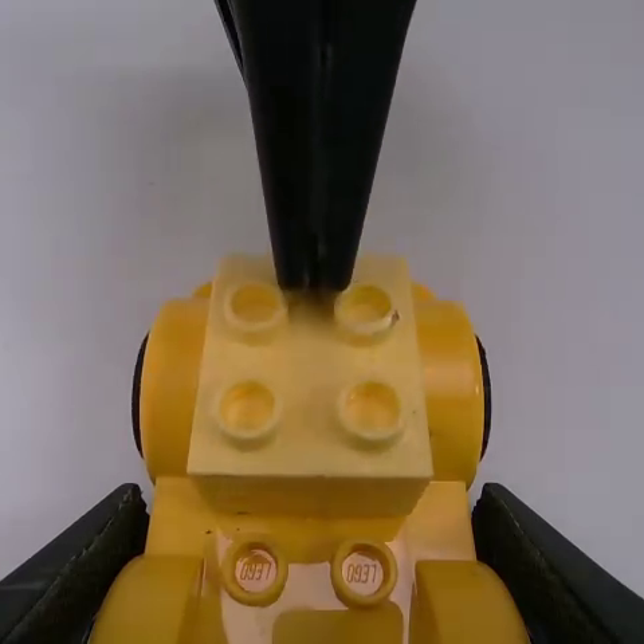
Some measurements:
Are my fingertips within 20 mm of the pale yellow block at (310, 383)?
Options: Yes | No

No

